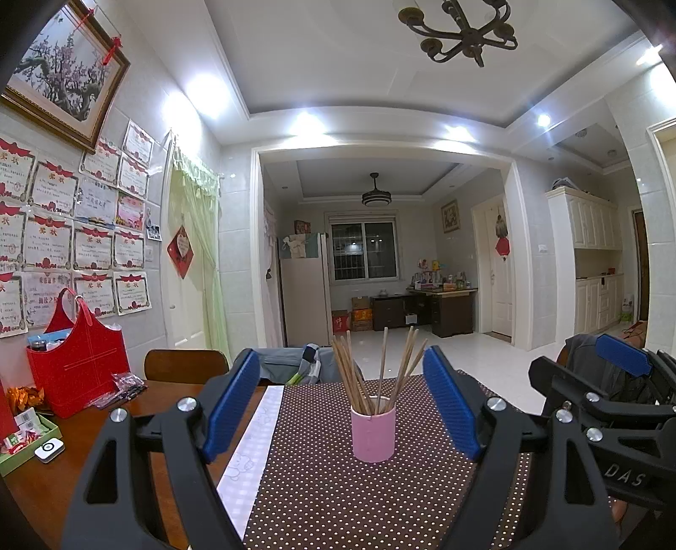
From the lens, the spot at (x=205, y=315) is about 2.00 meters away.
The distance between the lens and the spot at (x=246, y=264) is 2.18 meters.
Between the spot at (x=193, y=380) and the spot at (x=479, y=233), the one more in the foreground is the spot at (x=193, y=380).
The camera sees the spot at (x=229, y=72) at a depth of 1.15 meters.
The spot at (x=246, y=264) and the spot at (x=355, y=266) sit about 2.65 meters from each other.
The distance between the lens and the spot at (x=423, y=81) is 1.50 meters.
